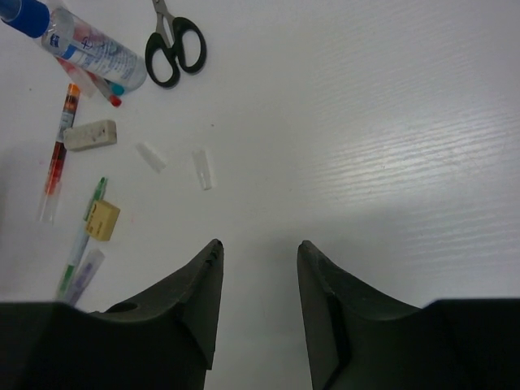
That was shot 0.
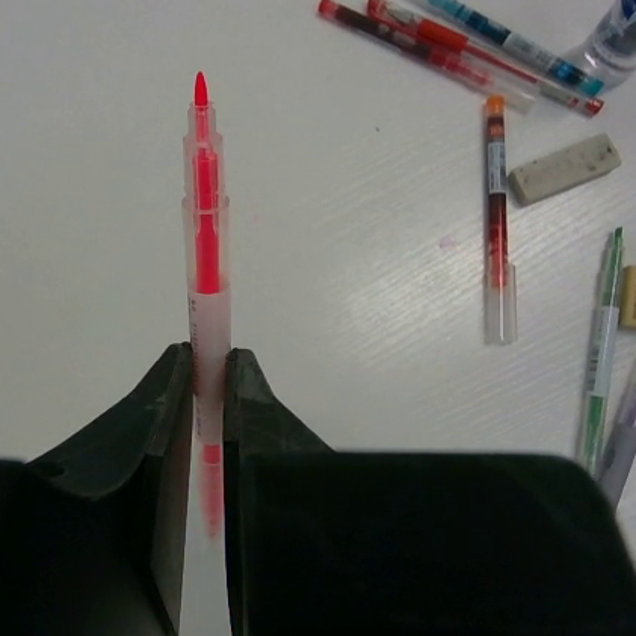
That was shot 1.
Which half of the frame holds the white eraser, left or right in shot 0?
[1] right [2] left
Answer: [2]
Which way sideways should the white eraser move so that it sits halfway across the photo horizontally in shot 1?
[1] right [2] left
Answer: [2]
